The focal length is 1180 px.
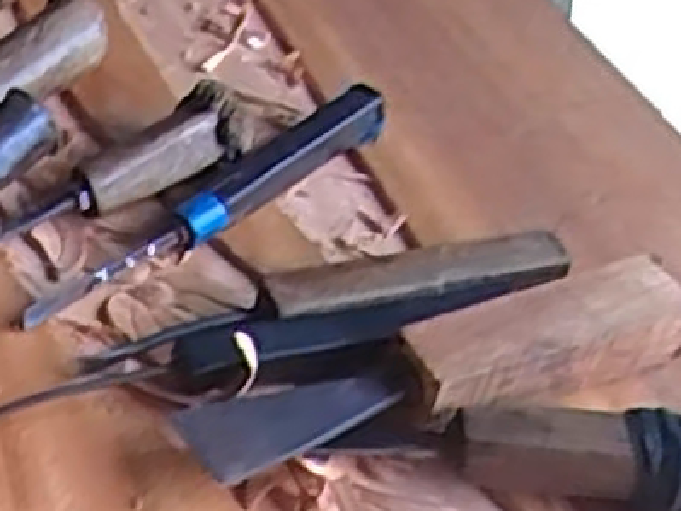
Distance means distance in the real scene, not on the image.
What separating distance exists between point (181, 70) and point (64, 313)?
0.215 m

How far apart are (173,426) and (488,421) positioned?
0.114m

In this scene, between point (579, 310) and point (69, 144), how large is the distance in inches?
9.60

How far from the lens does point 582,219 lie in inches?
23.42

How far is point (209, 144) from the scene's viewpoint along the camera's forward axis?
21.26 inches

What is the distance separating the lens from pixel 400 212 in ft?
1.845

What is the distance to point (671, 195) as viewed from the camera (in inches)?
24.33

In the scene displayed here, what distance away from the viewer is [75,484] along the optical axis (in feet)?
1.343

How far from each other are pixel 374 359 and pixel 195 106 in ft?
0.502

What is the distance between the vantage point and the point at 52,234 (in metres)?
0.506

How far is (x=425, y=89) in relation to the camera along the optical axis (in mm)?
635

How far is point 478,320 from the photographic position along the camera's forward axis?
1.531 feet

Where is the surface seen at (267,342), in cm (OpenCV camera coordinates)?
(-2.9, 3.4, 46.0)

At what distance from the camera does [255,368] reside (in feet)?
1.436

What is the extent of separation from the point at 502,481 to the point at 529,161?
233 millimetres

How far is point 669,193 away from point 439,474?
0.785 ft

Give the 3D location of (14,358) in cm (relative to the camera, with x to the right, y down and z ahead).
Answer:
(-12.7, 4.0, 44.8)

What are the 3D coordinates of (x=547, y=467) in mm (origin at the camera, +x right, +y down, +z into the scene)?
(72, 75, 433)
